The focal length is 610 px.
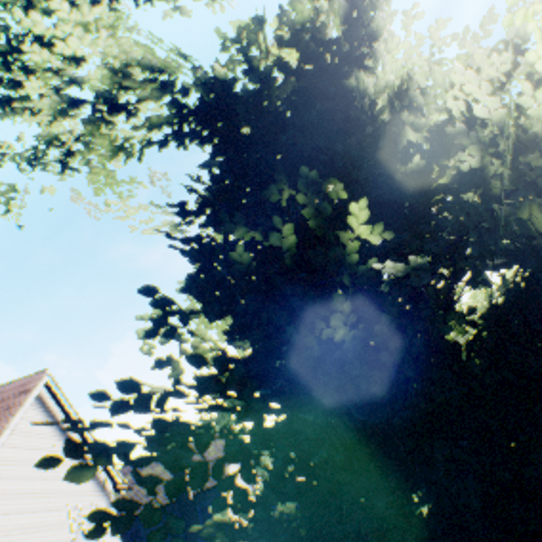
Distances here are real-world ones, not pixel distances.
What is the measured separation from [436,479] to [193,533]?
155 feet

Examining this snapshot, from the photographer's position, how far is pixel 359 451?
113 inches

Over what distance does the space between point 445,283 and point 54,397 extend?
2718 centimetres

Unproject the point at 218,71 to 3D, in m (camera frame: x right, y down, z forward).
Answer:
(-0.28, -1.17, 3.62)

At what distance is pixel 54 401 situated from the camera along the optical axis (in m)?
28.4

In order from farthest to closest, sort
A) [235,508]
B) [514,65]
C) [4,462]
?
[4,462] > [235,508] > [514,65]

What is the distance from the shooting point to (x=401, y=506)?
2.44 meters

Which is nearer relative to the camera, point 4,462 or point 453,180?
point 453,180

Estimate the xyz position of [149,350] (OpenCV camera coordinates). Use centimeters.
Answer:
(-76, 51, 438)

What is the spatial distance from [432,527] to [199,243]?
1468mm

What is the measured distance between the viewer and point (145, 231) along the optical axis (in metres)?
4.57

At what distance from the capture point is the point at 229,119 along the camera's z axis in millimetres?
3791

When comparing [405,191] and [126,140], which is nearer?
[405,191]

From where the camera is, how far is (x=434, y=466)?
252 centimetres

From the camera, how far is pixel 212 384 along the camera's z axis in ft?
10.2

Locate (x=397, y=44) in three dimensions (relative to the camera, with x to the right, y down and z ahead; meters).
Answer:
(0.70, -1.23, 3.18)

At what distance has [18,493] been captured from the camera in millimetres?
24024

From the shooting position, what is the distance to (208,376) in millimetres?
3102

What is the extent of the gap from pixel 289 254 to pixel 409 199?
1.64 m

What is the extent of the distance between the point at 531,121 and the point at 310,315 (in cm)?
171

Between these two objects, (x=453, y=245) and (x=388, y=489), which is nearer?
(x=388, y=489)

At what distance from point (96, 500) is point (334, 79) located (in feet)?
94.8

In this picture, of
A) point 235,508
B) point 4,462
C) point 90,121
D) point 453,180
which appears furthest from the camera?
point 4,462
